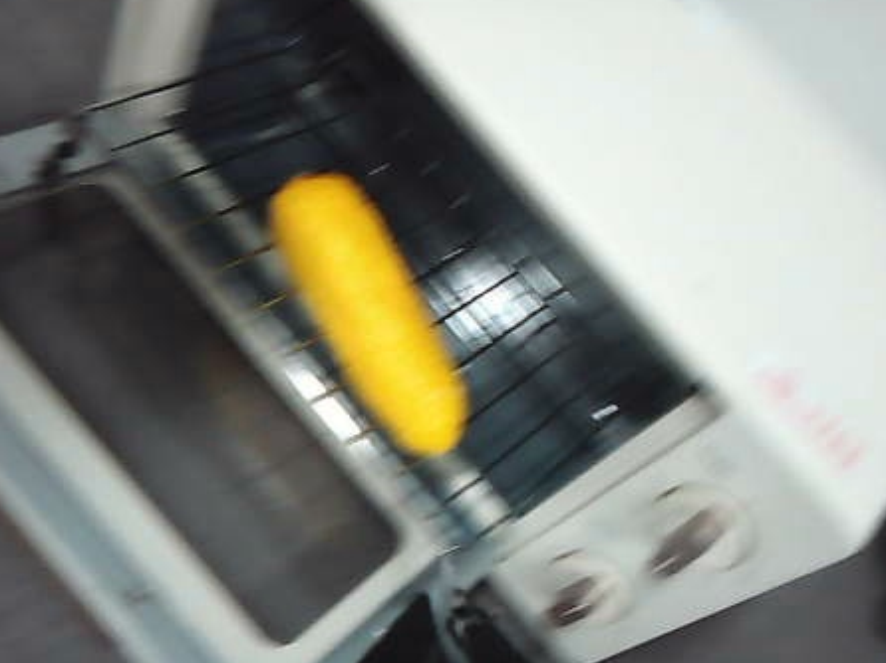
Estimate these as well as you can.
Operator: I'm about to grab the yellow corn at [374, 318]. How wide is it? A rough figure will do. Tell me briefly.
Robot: About 44 millimetres.
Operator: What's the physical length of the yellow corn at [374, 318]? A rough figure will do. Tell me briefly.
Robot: It's about 127 millimetres long.
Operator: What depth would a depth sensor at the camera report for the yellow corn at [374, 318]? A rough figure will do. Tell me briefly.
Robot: About 360 millimetres.
